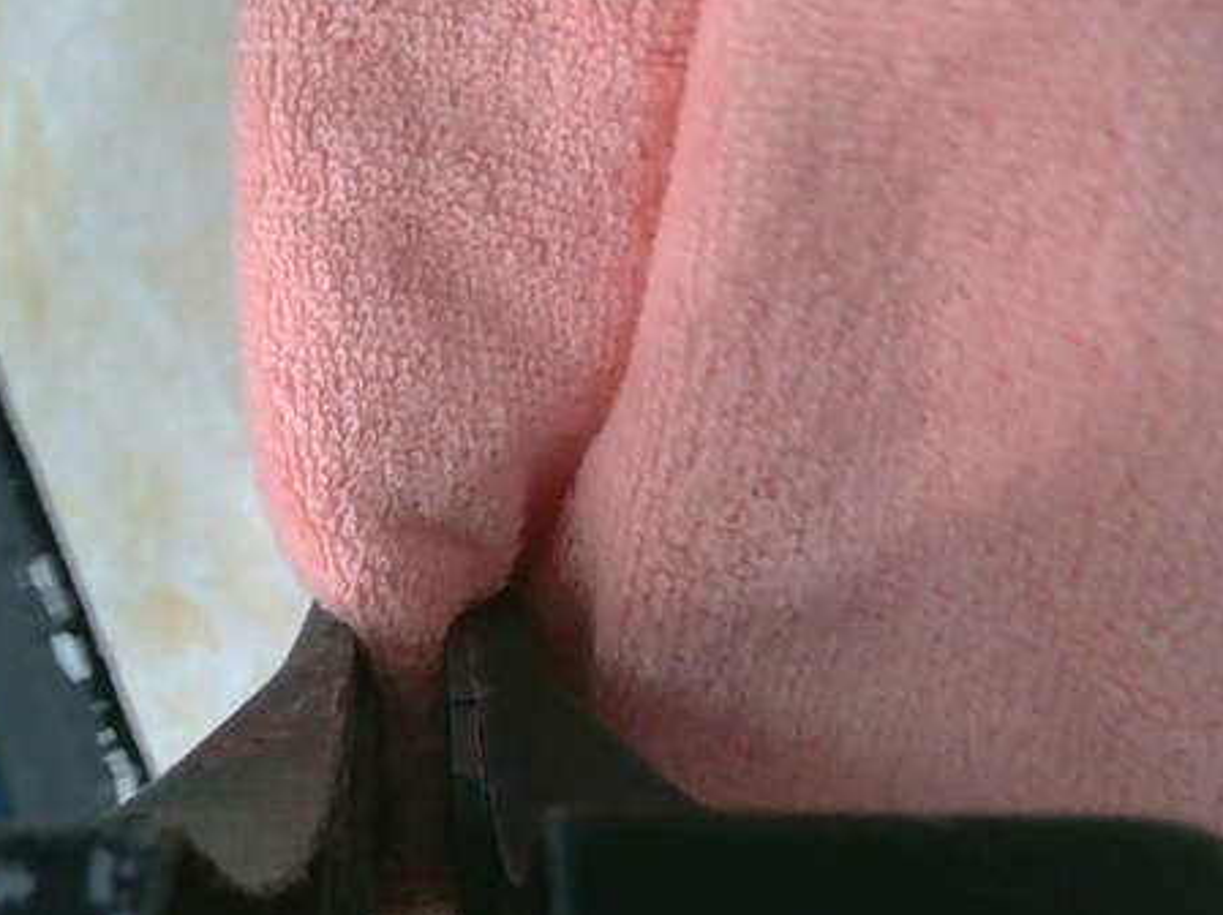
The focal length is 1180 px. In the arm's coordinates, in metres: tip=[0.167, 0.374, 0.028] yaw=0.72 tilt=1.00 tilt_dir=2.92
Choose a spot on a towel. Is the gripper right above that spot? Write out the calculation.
Towel: pixel (935, 164)
Spot straight below the gripper: (528, 575)
Error right in the picture ≈ 0.055 m
Error up in the picture ≈ 0.052 m
Picture right, in the arm's axes = (cos(yaw), sin(yaw)) = (cos(0.72), sin(0.72)) = (0.752, 0.659)
Picture up, in the arm's axes = (-sin(yaw), cos(yaw)) = (-0.659, 0.752)
Move = error right × picture right + error up × picture up = 0.055 × (0.752, 0.659) + 0.052 × (-0.659, 0.752) = (0.007, 0.075) m
New position = tip + move = (0.167, 0.374) + (0.007, 0.075) = (0.174, 0.449) m
Distance to move = √(0.007² + 0.075²) = 0.075 m
Lined up (within 0.02 m)? 0.075 ≥ 0.02, so no
